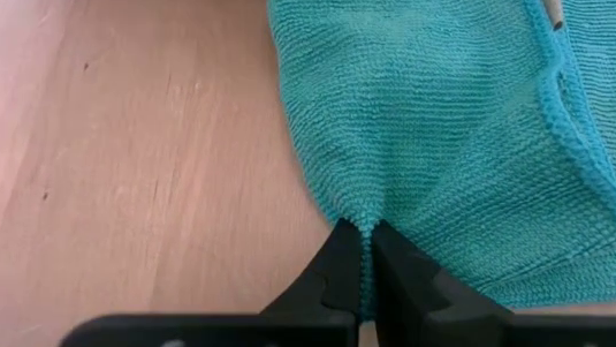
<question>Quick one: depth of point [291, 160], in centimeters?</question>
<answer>Around 12.4cm.</answer>
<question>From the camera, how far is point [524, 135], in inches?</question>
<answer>Around 4.3in.</answer>
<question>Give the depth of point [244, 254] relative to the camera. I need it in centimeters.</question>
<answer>Around 11.3cm.</answer>
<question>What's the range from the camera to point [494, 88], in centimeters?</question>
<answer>Around 13.0cm.</answer>
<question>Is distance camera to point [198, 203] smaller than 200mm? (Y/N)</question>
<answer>Y.</answer>
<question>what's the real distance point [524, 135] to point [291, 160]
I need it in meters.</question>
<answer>Around 0.073m.</answer>
